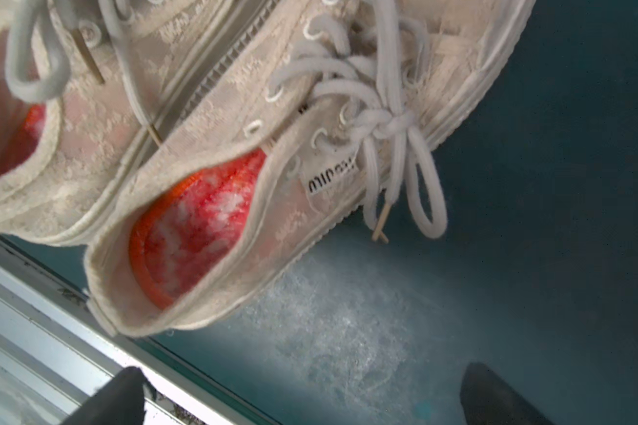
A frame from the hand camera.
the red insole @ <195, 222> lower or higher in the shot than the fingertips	Higher.
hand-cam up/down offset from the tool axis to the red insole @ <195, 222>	2.1 cm up.
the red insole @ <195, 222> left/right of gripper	Left.
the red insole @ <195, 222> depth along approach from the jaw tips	5.5 cm.
